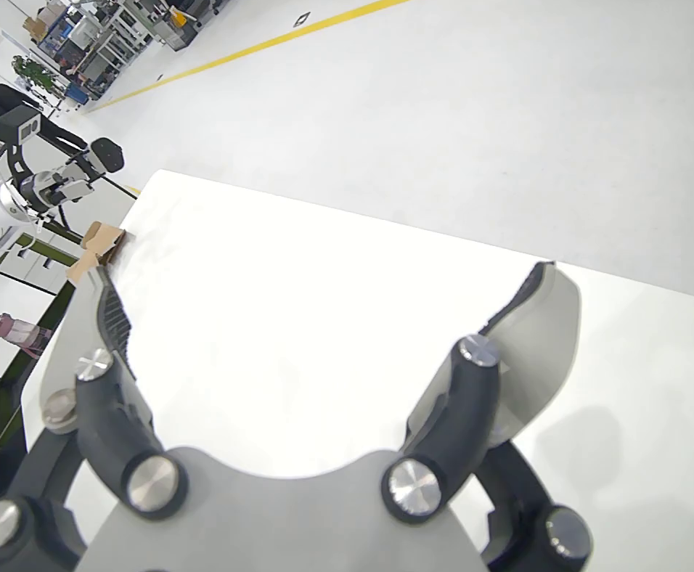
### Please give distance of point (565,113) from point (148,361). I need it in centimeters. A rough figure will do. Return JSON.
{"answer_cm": 118}

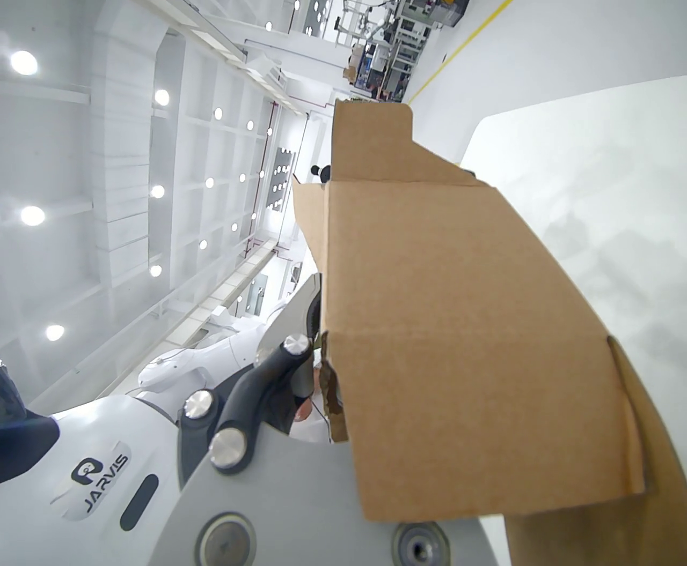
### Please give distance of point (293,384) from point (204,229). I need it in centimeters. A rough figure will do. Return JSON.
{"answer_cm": 634}

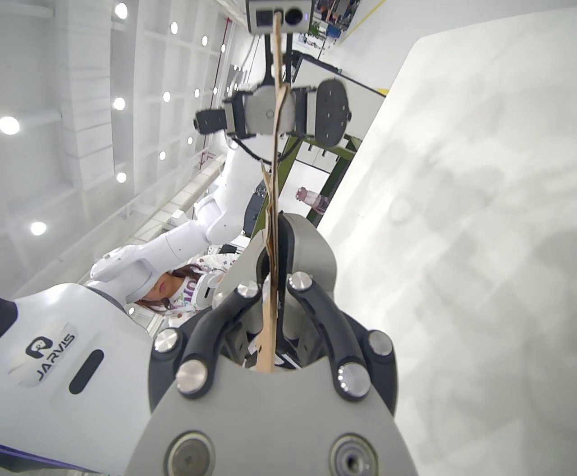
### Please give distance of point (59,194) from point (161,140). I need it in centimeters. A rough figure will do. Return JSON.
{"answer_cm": 245}

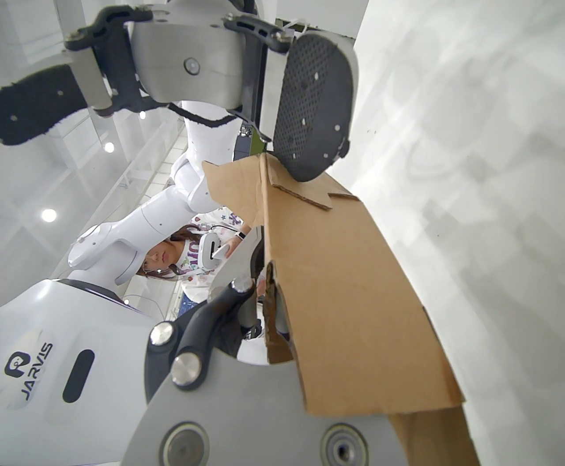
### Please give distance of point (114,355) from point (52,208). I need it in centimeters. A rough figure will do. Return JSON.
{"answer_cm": 509}

